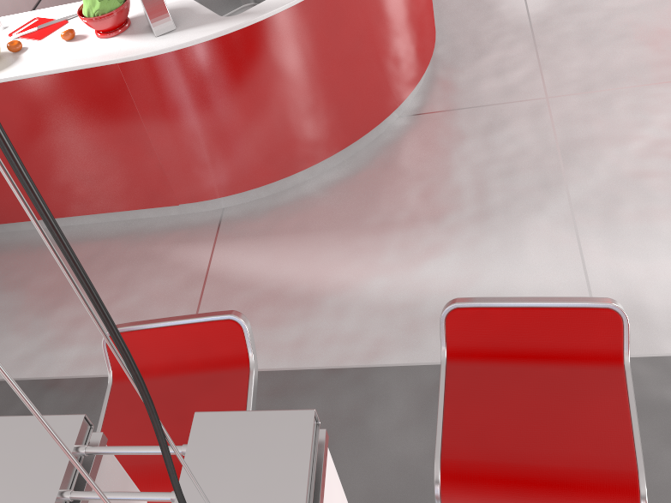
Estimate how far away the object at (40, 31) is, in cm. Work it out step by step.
Edge pixels: (19, 36), (66, 21)
True size ≈ 22.7 cm
Size in pixels = sqrt((66 - 19)^2 + (36 - 21)^2) = 49 px
Focal length ≈ 760 px
Distance = focal length * true size / size in pixels = 760 * 22.7 / 49 = 352.1 cm
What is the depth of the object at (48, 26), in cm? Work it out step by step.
Edge pixels: (17, 37), (77, 15)
True size ≈ 28.7 cm
Size in pixels = sqrt((77 - 17)^2 + (37 - 15)^2) = 64 px
Distance = focal length * true size / size in pixels = 760 * 28.7 / 64 = 340.8 cm
